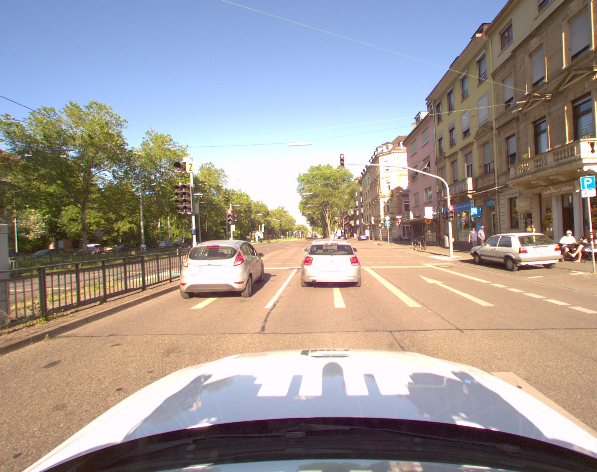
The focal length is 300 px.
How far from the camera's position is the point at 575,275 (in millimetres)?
9083

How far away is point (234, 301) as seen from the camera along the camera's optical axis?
7.17 metres

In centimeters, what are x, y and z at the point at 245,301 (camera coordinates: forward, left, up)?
(725, 124, -153)

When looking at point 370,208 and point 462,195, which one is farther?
point 370,208

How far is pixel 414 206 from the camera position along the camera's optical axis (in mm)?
34956

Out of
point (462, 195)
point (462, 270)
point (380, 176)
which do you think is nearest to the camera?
point (462, 270)

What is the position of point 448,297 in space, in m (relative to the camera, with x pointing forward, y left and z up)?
(6.99, -3.68, -1.47)

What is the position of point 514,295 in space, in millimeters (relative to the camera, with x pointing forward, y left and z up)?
(6990, -5373, -1450)

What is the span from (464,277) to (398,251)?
1517 centimetres

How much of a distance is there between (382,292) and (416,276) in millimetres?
3283

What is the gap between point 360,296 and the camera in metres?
7.46

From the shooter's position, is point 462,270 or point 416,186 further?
point 416,186

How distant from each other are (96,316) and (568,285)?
11.6 metres

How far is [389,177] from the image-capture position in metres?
51.5

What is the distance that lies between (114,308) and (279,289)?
153 inches

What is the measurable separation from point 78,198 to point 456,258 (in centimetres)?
4456

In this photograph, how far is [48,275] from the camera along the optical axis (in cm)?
559

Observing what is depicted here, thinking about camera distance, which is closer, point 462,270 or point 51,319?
point 51,319

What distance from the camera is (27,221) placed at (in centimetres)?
4653

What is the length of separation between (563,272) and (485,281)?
11.0 ft

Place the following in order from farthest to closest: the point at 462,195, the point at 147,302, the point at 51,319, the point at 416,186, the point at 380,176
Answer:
1. the point at 380,176
2. the point at 416,186
3. the point at 462,195
4. the point at 147,302
5. the point at 51,319

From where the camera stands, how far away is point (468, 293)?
23.8 ft

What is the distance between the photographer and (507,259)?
36.6 feet
